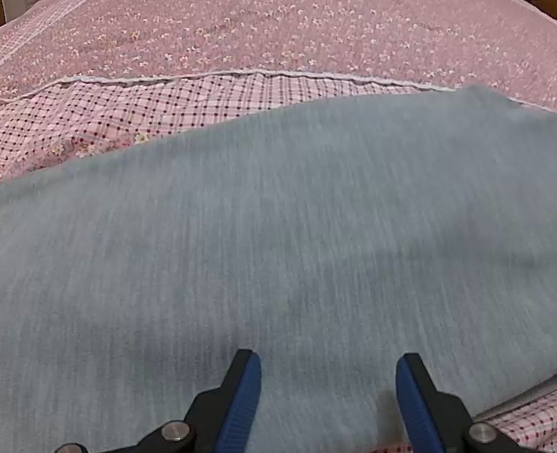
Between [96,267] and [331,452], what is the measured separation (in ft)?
0.362

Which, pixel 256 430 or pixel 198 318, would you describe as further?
pixel 198 318

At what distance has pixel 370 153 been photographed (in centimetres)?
18.6

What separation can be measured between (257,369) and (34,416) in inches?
3.28

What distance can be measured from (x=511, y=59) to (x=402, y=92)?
248 millimetres

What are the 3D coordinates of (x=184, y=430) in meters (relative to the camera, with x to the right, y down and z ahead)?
(-0.023, 0.045, 0.072)

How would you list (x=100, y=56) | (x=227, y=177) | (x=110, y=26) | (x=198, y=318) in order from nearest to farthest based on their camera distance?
(x=198, y=318)
(x=227, y=177)
(x=100, y=56)
(x=110, y=26)

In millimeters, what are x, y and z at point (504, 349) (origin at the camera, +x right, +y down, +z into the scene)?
(88, 47, 119)

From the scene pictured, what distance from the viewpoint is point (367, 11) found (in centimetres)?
39.5

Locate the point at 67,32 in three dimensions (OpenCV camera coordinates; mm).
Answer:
(-260, -237, 349)

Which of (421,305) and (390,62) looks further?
(390,62)

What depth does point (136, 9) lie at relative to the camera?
391 mm

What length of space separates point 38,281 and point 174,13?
35.8cm

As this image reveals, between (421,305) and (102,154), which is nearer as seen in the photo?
(421,305)

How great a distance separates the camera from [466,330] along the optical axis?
0.125 metres

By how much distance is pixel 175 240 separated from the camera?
147 mm

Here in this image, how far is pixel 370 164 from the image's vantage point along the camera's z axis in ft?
0.593

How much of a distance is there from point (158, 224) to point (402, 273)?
102mm

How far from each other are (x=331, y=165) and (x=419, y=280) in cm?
7.2

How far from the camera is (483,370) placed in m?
0.115

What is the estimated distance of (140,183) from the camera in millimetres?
166

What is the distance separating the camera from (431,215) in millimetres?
160

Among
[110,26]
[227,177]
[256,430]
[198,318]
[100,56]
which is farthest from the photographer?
[110,26]
